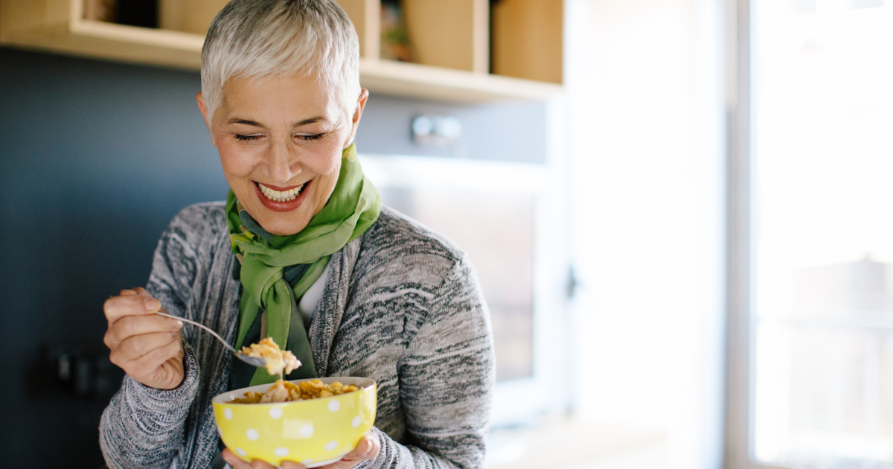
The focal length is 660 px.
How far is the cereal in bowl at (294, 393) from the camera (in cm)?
77.0
